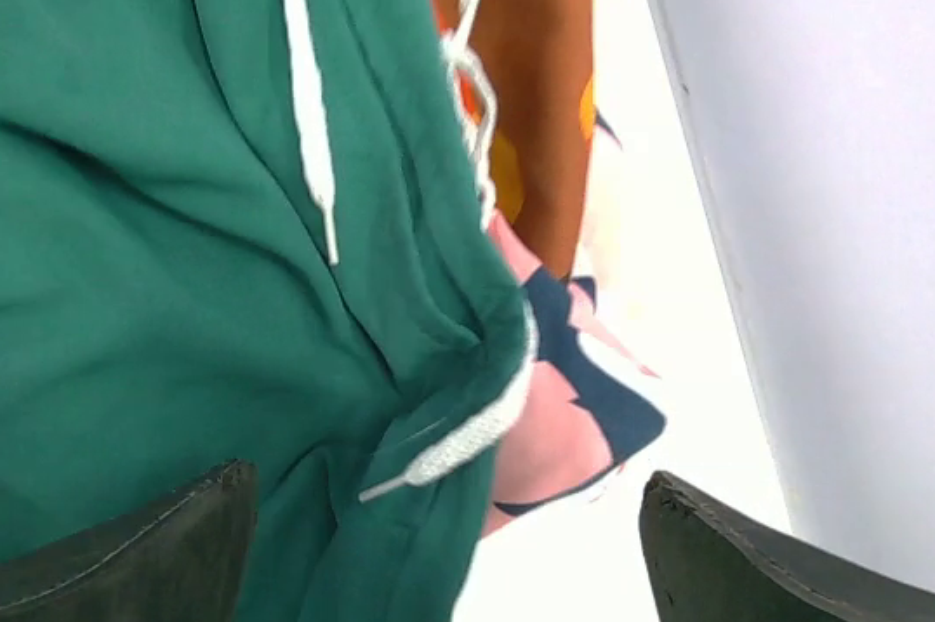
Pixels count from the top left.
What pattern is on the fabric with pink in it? It has large, irregular patches of pink, dark navy and white.
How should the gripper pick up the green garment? Pinch a raised fold of the green cloth and lift slowly, so the fabric underneath isn't dragged along.
Report the distance the teal drawstring garment at <124, 299> lies ahead of the fingertips along the gripper's heading. 27 mm more.
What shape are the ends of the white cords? Thin, narrow tips
How much lateral travel brings the tool tip in line with the teal drawstring garment at <124, 299>? Looks like 68 mm left.
